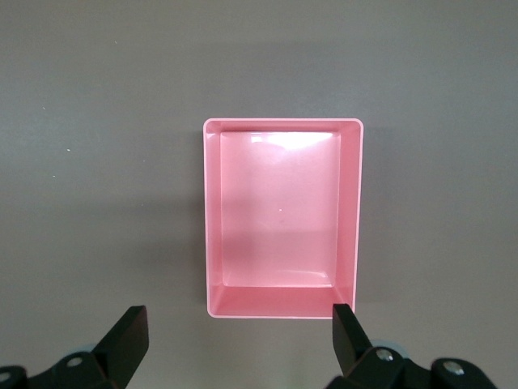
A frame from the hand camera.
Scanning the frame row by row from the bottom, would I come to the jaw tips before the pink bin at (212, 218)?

yes

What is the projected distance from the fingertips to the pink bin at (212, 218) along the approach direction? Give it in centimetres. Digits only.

36.4

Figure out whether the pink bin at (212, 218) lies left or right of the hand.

left

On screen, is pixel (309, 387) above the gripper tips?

no

